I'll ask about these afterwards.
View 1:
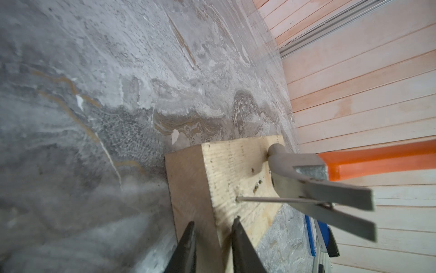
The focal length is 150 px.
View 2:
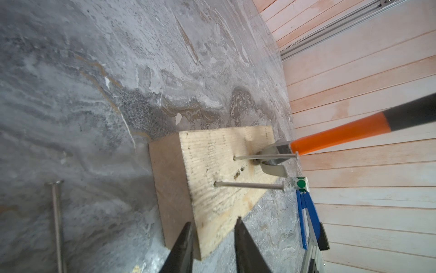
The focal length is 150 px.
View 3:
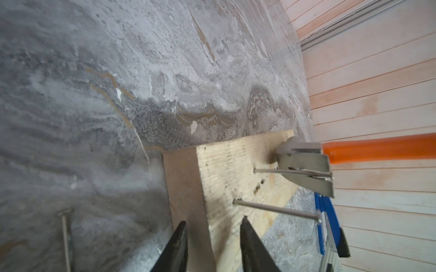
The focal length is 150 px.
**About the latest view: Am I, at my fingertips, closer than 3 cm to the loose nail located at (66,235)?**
no

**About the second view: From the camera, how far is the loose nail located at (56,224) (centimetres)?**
around 7.5 cm

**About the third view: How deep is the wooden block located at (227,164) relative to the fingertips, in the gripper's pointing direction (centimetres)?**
around 2.2 cm

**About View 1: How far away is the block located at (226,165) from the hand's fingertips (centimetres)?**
around 3.6 cm

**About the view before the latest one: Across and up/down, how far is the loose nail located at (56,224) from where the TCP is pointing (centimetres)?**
7.8 cm left, then 1.9 cm up

